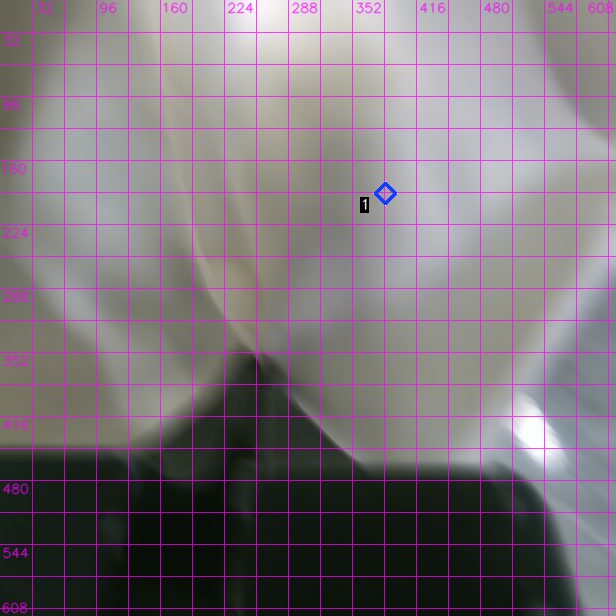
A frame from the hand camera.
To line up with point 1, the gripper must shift right.
